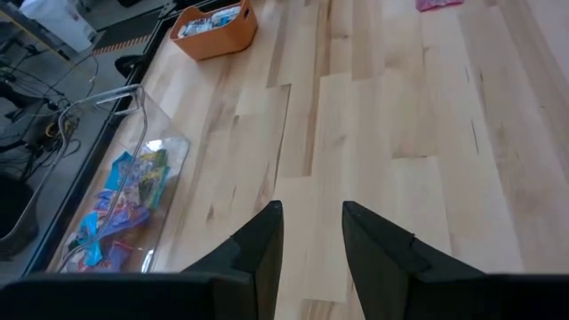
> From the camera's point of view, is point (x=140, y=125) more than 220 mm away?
yes
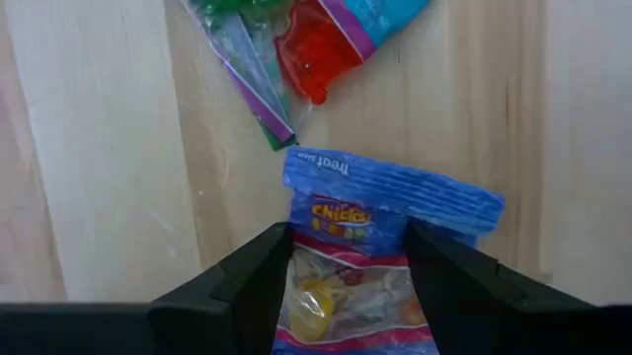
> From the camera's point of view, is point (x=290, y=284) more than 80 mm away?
yes
